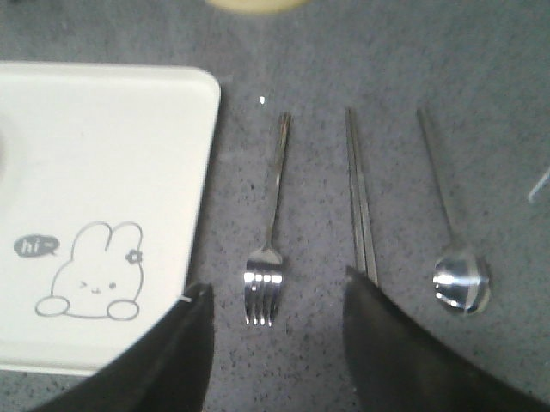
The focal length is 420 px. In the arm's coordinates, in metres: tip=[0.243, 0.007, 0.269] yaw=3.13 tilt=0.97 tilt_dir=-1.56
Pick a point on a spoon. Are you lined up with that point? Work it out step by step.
Spoon: pixel (461, 272)
Spot straight below the gripper: (296, 409)
Offset right in the picture: about 0.114 m
Offset up in the picture: about 0.081 m
Picture right, in the arm's axes = (cos(yaw), sin(yaw)) = (cos(3.13), sin(3.13)) = (-1.000, 0.012)
Picture up, in the arm's axes = (-sin(yaw), cos(yaw)) = (-0.012, -1.000)
Move = offset right * picture right + offset up * picture up = 0.114 * (-1.000, 0.012) + 0.081 * (-0.012, -1.000) = (-0.115, -0.080) m
New position = tip + move = (0.243, 0.007) + (-0.115, -0.080) = (0.128, -0.073) m
Distance to move = sqrt((-0.115)^2 + (-0.080)^2) = 0.140 m
Lined up (within 0.02 m)? 0.140 >= 0.02, so no
